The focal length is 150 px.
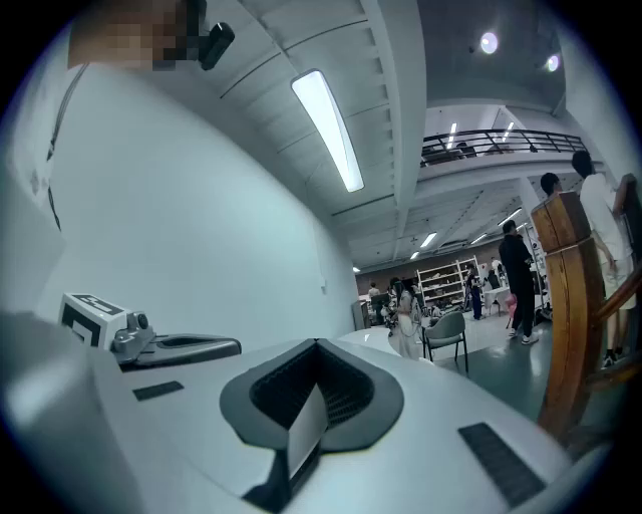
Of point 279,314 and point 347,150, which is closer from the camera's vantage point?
point 279,314

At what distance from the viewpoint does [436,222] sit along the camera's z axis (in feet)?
10.967

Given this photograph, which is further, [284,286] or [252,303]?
[284,286]

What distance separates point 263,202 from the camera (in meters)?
0.926

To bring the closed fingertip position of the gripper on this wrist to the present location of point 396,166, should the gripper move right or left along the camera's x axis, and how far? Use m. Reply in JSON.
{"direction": "right", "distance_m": 0.931}

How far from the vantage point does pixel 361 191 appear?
2057 millimetres

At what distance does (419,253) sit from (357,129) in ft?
15.889

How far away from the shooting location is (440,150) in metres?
1.964

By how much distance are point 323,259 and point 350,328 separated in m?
1.119

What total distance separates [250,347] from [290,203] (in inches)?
44.34

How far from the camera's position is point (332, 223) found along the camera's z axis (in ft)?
8.139

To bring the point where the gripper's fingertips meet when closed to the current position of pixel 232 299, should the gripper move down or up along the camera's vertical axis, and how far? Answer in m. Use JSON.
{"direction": "down", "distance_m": 0.098}

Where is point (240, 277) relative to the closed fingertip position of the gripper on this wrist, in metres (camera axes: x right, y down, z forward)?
(-0.352, 0.009, 0.549)

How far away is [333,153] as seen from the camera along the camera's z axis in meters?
1.017

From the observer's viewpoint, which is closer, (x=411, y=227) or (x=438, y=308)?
(x=411, y=227)

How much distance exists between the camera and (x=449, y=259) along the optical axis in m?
4.177

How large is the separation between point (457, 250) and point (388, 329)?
4937 millimetres

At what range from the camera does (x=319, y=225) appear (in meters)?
1.827

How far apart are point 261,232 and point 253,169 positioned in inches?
18.34

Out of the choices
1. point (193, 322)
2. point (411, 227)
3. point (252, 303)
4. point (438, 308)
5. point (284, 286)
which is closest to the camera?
point (193, 322)

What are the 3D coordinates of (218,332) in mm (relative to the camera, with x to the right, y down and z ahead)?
(-379, 260, 488)

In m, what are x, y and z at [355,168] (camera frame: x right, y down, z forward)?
(0.328, -0.845, 1.192)

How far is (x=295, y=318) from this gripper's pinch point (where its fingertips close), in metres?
0.926

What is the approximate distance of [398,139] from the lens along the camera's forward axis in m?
1.080

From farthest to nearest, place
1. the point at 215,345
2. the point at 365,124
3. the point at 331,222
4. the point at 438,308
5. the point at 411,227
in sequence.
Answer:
the point at 438,308, the point at 411,227, the point at 331,222, the point at 365,124, the point at 215,345

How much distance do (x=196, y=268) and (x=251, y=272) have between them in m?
0.279

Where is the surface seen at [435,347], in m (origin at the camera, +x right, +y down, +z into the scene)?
(1.327, 0.946, 1.337)
